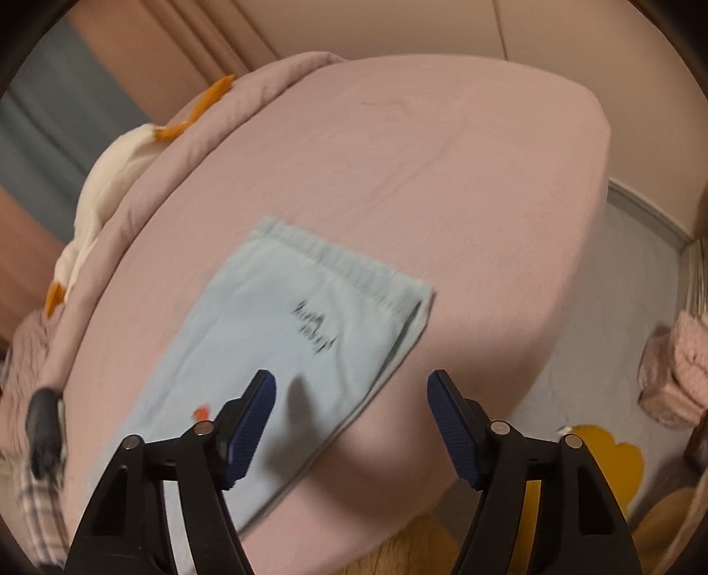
how far is the spot at <163, 333> from the spot at <267, 233> in real life
(in millimetres) Return JSON. Answer: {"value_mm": 159}
Am I right that the spot at <394, 453> is closer to the camera than the spot at <163, 333>, or not? Return JSON. Answer: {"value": true}
Now find how far the spot at <440, 303> is from the spot at <257, 245>. (in millimetres) Return JSON. Answer: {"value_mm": 163}
Please determine whether the spot at <257, 245> is closer to the camera than the spot at <440, 303>. Return JSON. Answer: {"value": false}
Range to the spot at <183, 376>, in millimetres? Return JSON. Answer: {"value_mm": 195}
Give me the depth of the spot at <287, 207>. (in millimetres) Return JSON. Answer: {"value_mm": 237}
So how far away from us is the spot at <267, 233> in this picture, in millimetres? Return JSON. Answer: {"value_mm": 229}
Determine the distance from the spot at <287, 207> to the spot at <394, 453>. (in millimetres) Return JSON. Answer: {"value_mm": 216}
